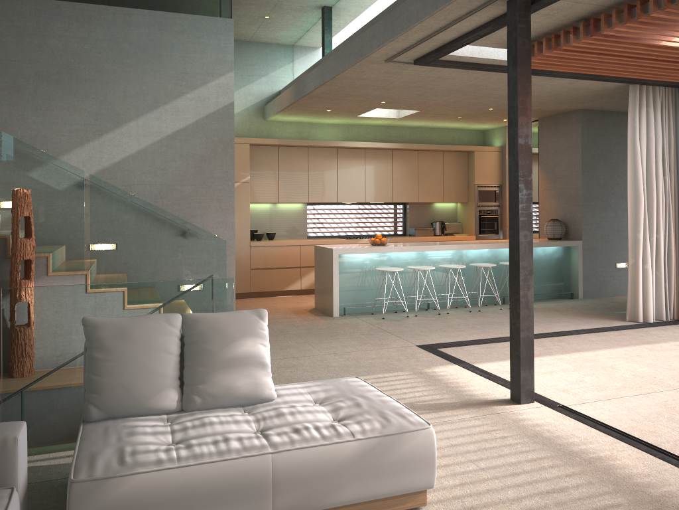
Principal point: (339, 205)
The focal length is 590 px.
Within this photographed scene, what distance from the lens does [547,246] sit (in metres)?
8.89

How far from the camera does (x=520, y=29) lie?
4.25 m

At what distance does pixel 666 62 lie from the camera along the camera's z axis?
547 cm

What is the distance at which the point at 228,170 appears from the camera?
7.24 metres

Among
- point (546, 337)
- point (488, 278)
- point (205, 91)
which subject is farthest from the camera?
point (488, 278)

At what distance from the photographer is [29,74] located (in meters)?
6.49

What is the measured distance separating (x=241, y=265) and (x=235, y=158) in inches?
67.4

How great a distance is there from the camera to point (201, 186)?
713 cm

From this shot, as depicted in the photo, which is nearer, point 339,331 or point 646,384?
point 646,384

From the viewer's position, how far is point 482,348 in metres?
5.99

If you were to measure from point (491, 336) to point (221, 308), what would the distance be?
3.72 metres

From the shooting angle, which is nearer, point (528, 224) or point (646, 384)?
point (528, 224)

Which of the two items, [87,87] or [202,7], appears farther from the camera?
[202,7]

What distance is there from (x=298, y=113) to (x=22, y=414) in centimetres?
663

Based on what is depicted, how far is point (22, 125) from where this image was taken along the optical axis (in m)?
6.47

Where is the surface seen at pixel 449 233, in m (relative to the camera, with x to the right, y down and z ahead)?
(2.11, 0.53, 11.17)

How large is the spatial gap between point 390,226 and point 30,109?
21.4 feet

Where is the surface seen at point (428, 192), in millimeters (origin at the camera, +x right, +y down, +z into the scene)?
(1625, -247, 10758)

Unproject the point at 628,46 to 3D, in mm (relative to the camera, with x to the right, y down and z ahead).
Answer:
(2422, -1328, 4904)

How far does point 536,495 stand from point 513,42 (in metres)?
2.98

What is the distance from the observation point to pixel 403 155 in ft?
34.7

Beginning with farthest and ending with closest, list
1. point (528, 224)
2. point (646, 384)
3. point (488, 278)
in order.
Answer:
point (488, 278)
point (646, 384)
point (528, 224)

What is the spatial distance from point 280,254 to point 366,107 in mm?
2744
